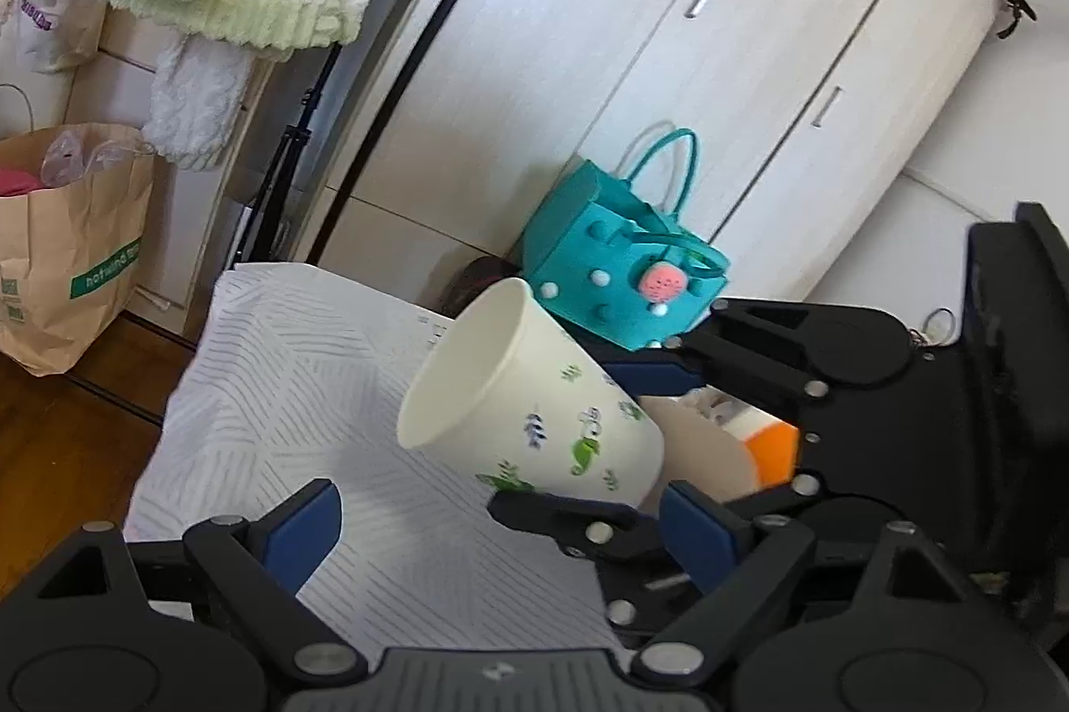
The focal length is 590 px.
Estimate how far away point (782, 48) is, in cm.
87.3
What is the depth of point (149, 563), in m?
0.086
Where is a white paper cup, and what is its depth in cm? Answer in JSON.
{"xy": [507, 399], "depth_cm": 17.7}
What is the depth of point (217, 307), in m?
0.280
